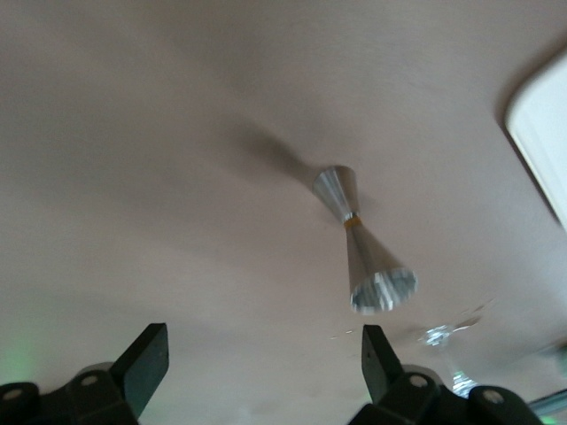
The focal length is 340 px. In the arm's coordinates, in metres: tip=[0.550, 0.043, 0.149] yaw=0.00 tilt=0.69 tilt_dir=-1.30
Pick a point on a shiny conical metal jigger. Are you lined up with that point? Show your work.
Shiny conical metal jigger: at (383, 283)
Going straight down, the gripper lands at: (230, 166)
Gap right in the picture ≈ 0.088 m
Gap up in the picture ≈ -0.037 m
Picture right, in the arm's axes = (cos(yaw), sin(yaw)) = (cos(0.00), sin(0.00)) = (1.000, 0.000)
Picture up, in the arm's axes = (-sin(yaw), cos(yaw)) = (0.000, 1.000)
Move = gap right * picture right + gap up * picture up = 0.088 * (1.000, 0.000) + (-0.037) * (0.000, 1.000) = (0.088, -0.037) m
New position = tip + move = (0.550, 0.043) + (0.088, -0.037) = (0.638, 0.006) m
Length of the move = sqrt(0.088^2 + (-0.037)^2) = 0.095 m
Lined up (within 0.02 m)? 0.095 >= 0.02, so no
